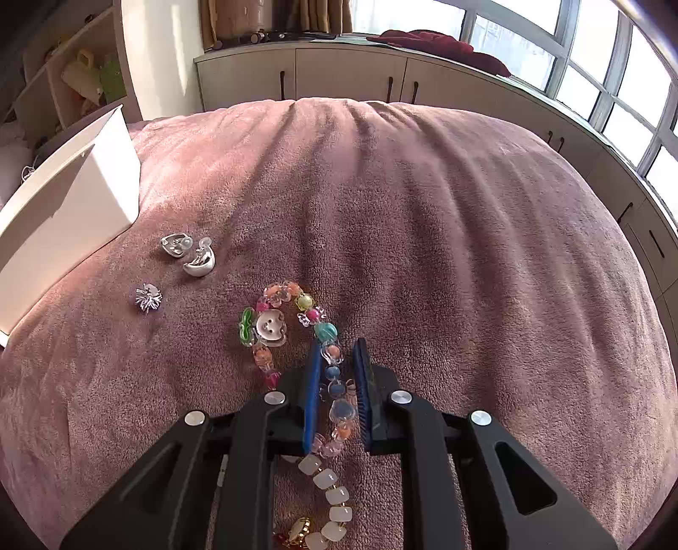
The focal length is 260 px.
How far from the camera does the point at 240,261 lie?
0.517ft

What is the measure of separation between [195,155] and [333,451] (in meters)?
0.306

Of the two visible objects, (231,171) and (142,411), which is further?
(231,171)

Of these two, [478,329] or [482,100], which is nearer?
[478,329]

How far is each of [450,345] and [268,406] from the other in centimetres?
9.8

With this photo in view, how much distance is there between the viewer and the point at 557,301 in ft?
0.434

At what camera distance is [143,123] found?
363 millimetres

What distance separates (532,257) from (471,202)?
0.214ft

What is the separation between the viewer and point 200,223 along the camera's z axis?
0.603 feet

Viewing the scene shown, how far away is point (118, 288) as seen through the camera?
14.5cm

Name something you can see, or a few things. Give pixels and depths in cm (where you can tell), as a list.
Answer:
- pink blanket (424, 233): 16.5 cm
- multicoloured bead bracelet (297, 339)
- white bead bracelet (326, 487)

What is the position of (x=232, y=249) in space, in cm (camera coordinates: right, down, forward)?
(-7.2, -2.2, 16.6)

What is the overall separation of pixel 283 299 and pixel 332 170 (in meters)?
0.124

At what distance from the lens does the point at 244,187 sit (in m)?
0.204

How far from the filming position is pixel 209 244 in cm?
16.5

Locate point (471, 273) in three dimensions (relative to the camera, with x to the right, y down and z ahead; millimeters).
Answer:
(84, -5, 149)

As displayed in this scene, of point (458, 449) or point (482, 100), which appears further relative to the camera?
point (482, 100)

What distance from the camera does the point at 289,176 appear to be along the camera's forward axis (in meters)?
0.208
